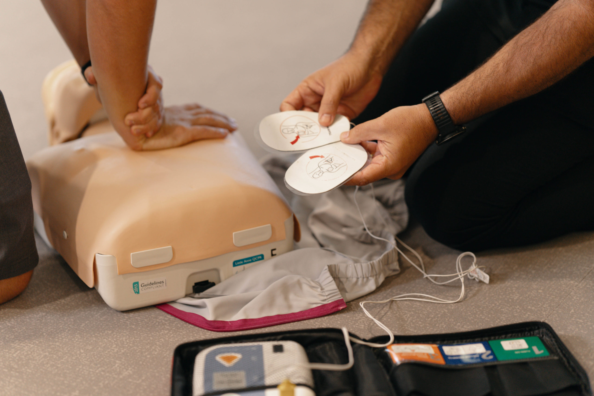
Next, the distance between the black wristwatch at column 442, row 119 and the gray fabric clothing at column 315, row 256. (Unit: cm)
29.6 centimetres

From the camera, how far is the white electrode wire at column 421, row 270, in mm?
1067 millimetres

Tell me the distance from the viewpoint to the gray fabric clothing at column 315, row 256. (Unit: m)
1.040 metres

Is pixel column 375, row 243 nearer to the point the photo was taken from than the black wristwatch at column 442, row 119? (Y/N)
N

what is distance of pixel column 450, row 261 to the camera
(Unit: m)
1.093 metres

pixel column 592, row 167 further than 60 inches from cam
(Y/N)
N

